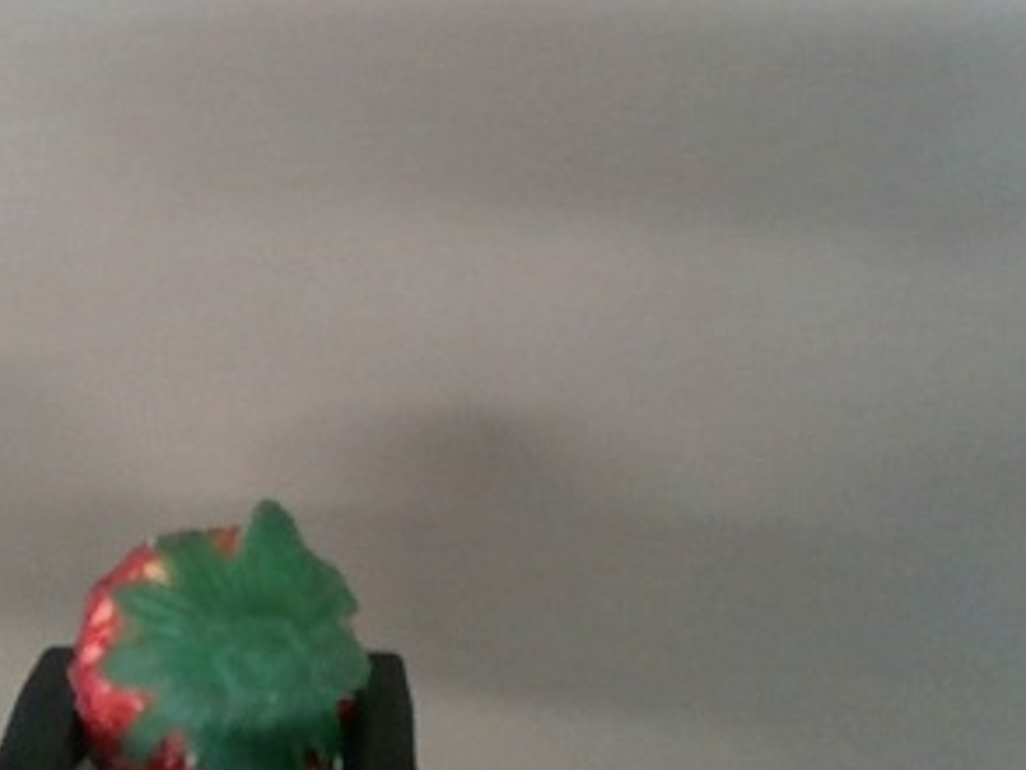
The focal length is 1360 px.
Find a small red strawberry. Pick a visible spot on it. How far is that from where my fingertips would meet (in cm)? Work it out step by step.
Where the fingertips would meet: pixel (227, 733), depth ≈ 16.4 cm
Small red strawberry: pixel (218, 670), depth ≈ 13.6 cm
Forward = object depth − fingertip depth = 13.6 − 16.4 = -2.8 cm
Right of the fingertips ≈ 0.1 cm
Down from the fingertips ≈ -1.6 cm
Straight-line distance = √(forward² + right² + down²) = √((-2.8)² + 0.1² + (-1.6)²) = 3.2 cm
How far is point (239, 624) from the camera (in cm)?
14.0
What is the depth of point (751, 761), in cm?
22.7
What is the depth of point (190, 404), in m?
0.215
